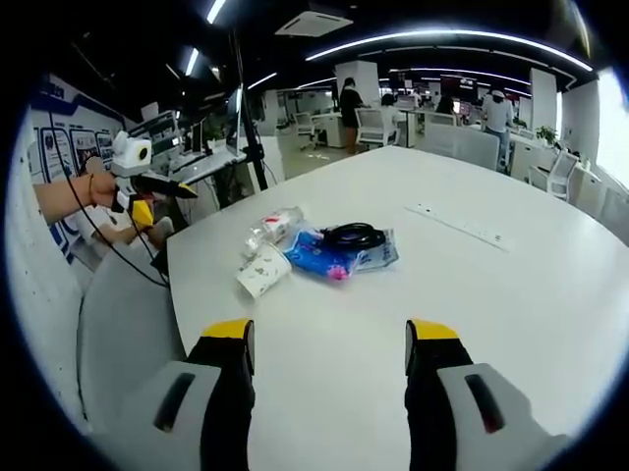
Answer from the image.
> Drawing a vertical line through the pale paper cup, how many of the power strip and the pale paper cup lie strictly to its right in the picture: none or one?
one
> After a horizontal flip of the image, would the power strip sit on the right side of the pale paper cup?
no
